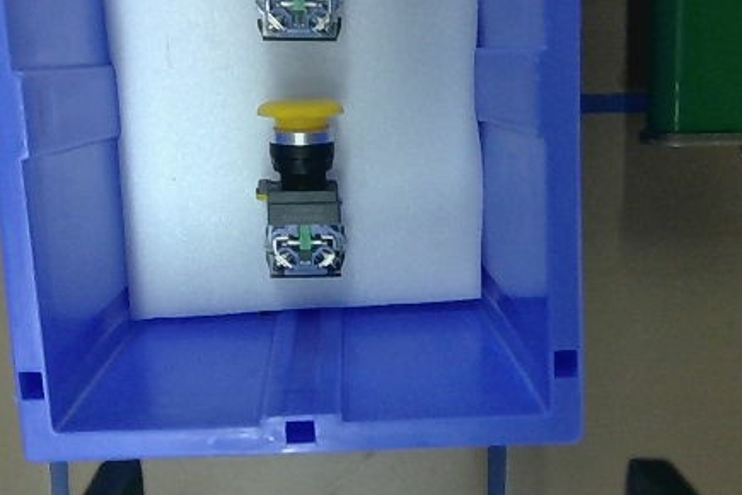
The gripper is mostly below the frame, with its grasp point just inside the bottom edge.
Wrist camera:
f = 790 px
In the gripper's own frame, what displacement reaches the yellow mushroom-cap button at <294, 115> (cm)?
Move 3.0 centimeters left, 6.9 centimeters up and 19.4 centimeters forward.
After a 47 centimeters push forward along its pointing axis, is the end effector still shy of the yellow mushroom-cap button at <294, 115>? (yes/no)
No
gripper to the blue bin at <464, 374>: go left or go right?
I'd say right.
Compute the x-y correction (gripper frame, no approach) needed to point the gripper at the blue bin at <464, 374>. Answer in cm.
The in-plane displacement from the gripper axis to the blue bin at <464, 374> amounts to 4.0 centimeters right and 3.3 centimeters down.
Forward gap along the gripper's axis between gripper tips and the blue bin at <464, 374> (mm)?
152 millimeters along the approach axis.
